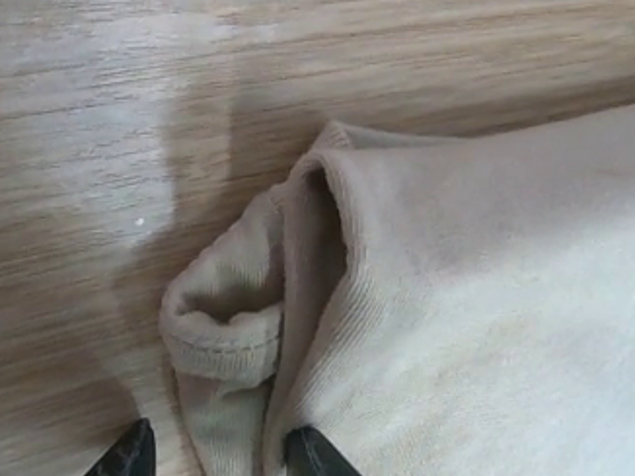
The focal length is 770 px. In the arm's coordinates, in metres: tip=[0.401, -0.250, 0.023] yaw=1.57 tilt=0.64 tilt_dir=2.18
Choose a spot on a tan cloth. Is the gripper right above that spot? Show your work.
Tan cloth: pixel (565, 332)
Going straight down, the gripper lands at: (222, 429)
Error right in the image: about 0.080 m
Error up in the image: about 0.006 m
Image right, in the arm's axes = (cos(yaw), sin(yaw)) = (cos(1.57), sin(1.57)) = (0.001, 1.000)
Image up, in the arm's axes = (-sin(yaw), cos(yaw)) = (-1.000, 0.001)
Move = error right * image right + error up * image up = 0.080 * (0.001, 1.000) + 0.006 * (-1.000, 0.001) = (-0.006, 0.080) m
Target = tip + move = (0.401, -0.250) + (-0.006, 0.080) = (0.395, -0.170) m
Distance to move = sqrt((-0.006)^2 + 0.080^2) = 0.080 m
Lined up (within 0.02 m)? 0.080 >= 0.02, so no
